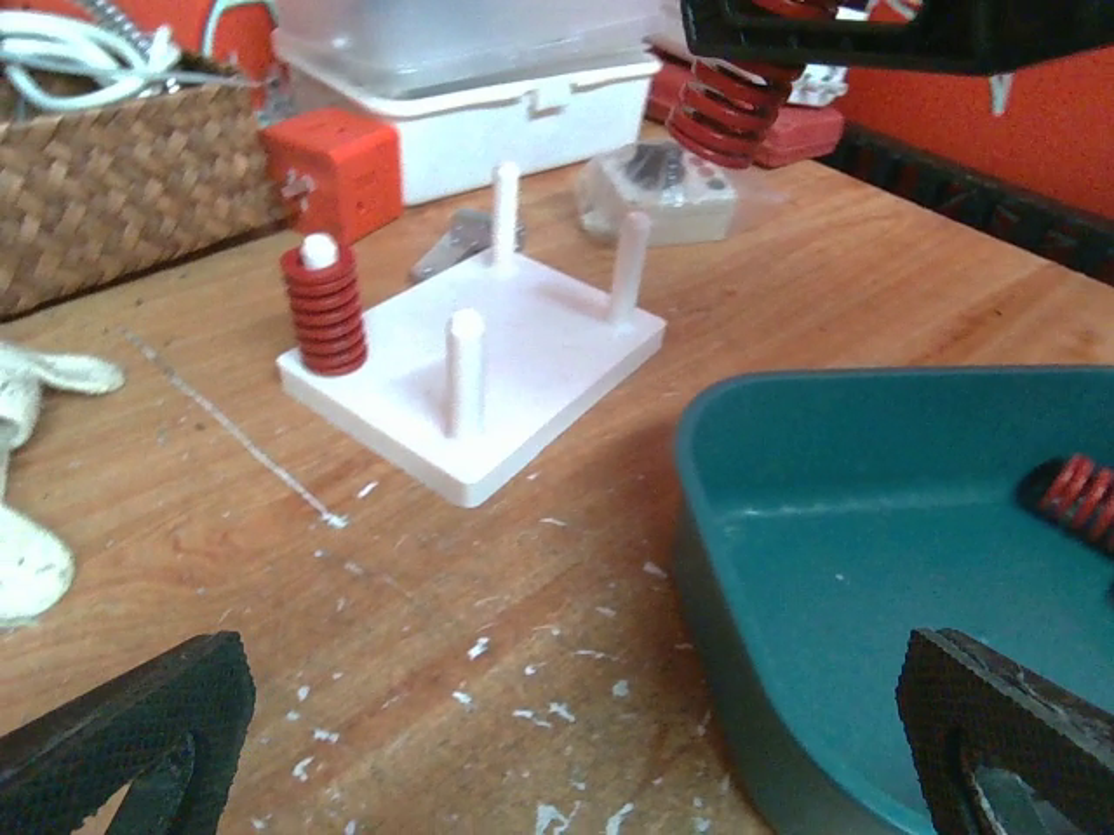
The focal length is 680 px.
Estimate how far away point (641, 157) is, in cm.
43.5
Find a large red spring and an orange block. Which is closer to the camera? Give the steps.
Large red spring: pixel (326, 308), depth ≈ 28.0 cm
Orange block: pixel (335, 160), depth ≈ 37.7 cm
Depths: 28.0 < 37.7
Answer: large red spring
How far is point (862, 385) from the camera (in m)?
0.256
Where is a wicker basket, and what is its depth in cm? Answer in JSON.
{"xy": [129, 187], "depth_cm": 33.2}
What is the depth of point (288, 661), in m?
0.218
